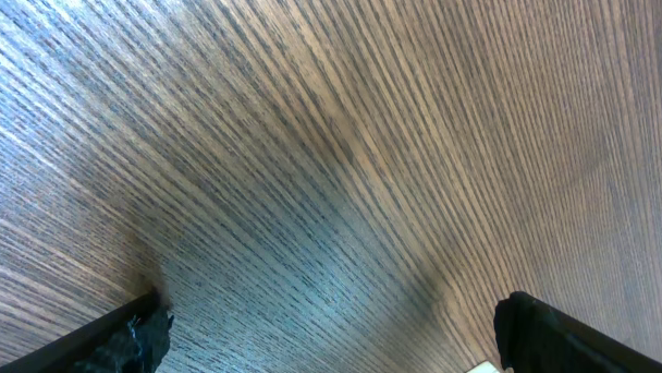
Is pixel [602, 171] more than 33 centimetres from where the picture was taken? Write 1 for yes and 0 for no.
0
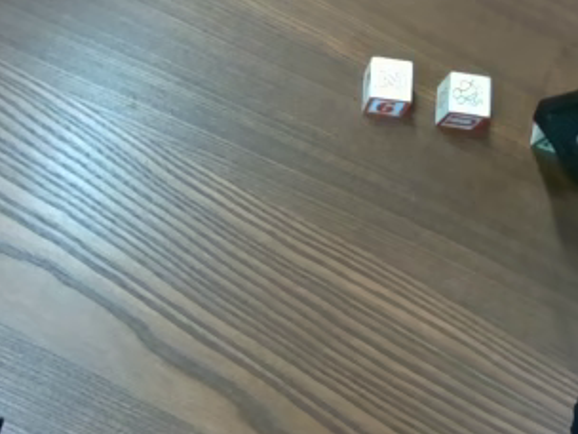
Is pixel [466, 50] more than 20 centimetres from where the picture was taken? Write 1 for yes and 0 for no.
1
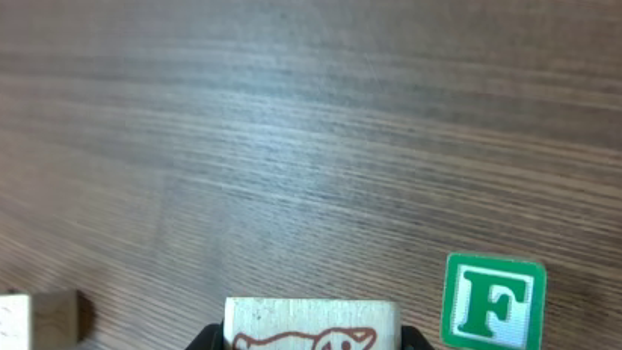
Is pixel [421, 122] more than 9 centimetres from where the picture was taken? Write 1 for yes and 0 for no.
1
